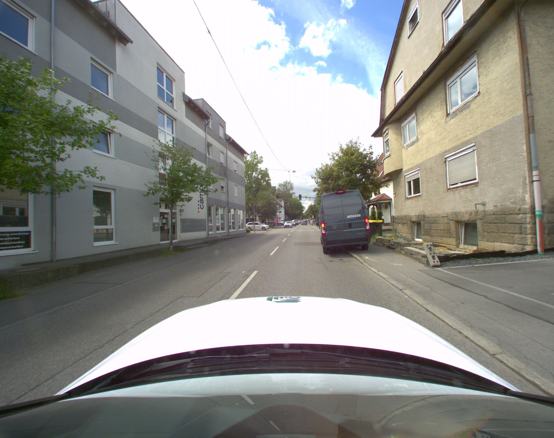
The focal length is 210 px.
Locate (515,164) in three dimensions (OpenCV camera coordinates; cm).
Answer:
(733, -163, 648)

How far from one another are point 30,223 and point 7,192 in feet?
7.70

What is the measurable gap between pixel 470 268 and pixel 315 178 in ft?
52.7

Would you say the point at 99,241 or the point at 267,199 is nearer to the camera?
the point at 99,241

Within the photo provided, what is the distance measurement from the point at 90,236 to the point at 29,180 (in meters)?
4.91

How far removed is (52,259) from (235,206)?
17603mm

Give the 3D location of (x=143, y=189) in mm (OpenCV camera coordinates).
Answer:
(-7876, -1595, 11850)

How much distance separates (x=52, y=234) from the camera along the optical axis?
7.72 metres

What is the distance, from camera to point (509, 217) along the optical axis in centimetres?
669

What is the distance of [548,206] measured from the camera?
20.0 feet

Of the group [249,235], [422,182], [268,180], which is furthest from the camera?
[268,180]

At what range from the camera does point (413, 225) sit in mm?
12581

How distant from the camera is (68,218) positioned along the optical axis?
325 inches

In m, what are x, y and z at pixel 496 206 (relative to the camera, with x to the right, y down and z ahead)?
(7.44, -0.37, 7.14)

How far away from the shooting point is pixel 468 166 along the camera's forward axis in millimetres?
8285

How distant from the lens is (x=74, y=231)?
843cm

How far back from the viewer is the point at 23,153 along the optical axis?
16.3ft

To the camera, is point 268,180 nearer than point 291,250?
No

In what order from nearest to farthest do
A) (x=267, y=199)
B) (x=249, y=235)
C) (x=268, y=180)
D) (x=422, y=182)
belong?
(x=422, y=182) → (x=249, y=235) → (x=267, y=199) → (x=268, y=180)

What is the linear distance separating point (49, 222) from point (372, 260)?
11.9 metres

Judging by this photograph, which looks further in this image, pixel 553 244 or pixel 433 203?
pixel 433 203

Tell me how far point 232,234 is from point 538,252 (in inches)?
863

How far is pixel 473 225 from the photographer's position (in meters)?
8.64
